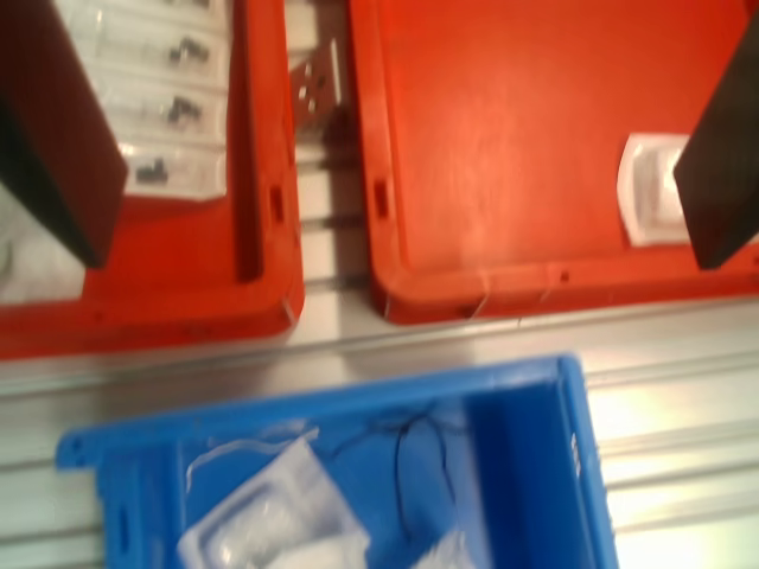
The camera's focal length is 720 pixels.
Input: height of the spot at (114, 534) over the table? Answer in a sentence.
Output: Its height is 0.066 metres.
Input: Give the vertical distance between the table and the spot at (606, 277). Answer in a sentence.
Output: Its height is 0.078 metres.
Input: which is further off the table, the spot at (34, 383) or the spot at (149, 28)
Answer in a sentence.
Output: The spot at (149, 28) is higher.
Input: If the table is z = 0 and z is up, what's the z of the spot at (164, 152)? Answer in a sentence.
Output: Its height is 0.023 metres.
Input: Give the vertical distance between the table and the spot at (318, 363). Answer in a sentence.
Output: It's 0.000 metres up.
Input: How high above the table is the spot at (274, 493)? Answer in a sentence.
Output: It's 0.018 metres up.
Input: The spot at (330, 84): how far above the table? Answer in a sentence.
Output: Its height is 0.037 metres.
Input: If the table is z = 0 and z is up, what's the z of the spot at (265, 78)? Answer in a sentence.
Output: Its height is 0.073 metres.
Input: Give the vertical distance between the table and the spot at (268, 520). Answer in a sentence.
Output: Its height is 0.028 metres.
